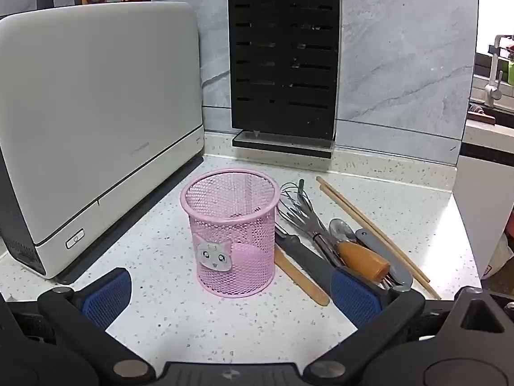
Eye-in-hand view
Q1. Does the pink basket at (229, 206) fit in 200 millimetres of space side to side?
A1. Yes

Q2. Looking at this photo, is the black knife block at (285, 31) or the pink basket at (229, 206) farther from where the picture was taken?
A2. The black knife block

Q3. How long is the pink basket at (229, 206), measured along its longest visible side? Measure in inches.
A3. Roughly 5 inches

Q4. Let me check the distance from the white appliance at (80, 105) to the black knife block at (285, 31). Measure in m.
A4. Roughly 0.29 metres

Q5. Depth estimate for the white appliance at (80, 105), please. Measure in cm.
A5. Roughly 31 centimetres

